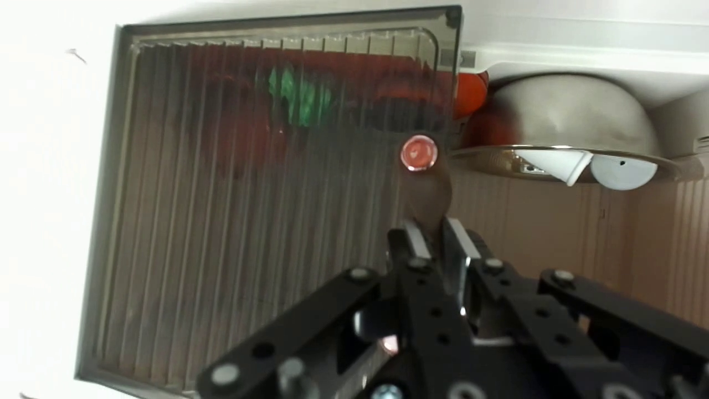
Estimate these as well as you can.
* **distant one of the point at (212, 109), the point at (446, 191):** The point at (212, 109).
